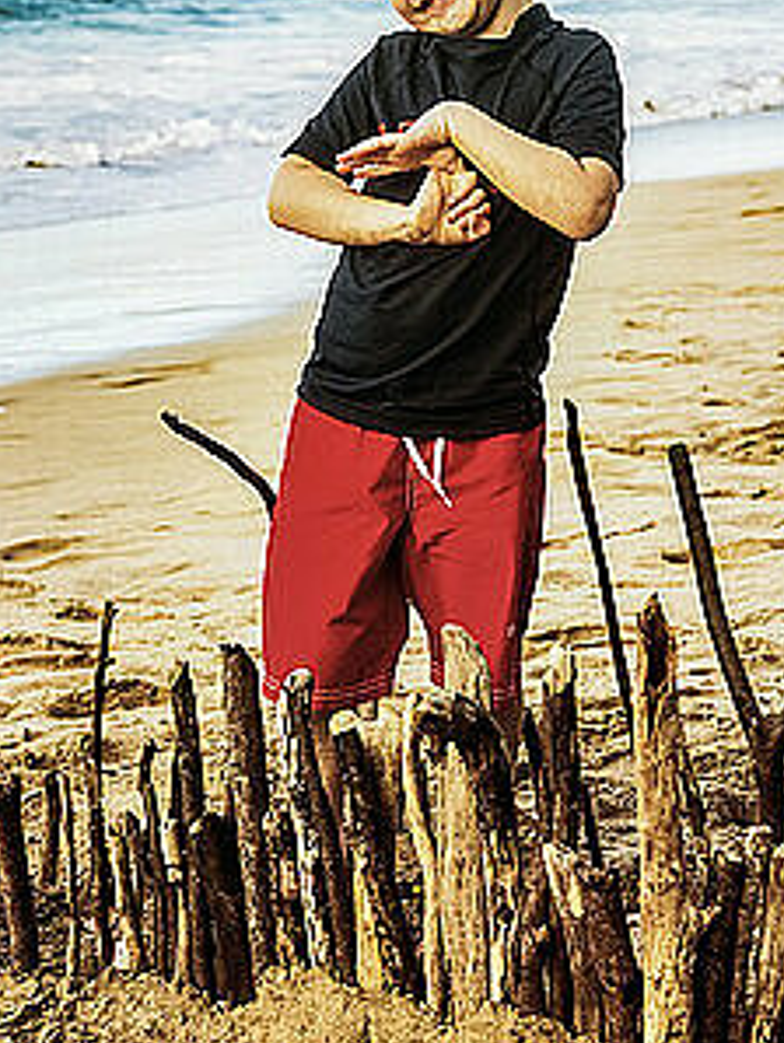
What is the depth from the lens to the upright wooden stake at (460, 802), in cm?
198.9
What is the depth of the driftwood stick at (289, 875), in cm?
212.5
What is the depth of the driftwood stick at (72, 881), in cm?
223.0
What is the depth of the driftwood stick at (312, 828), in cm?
206.2
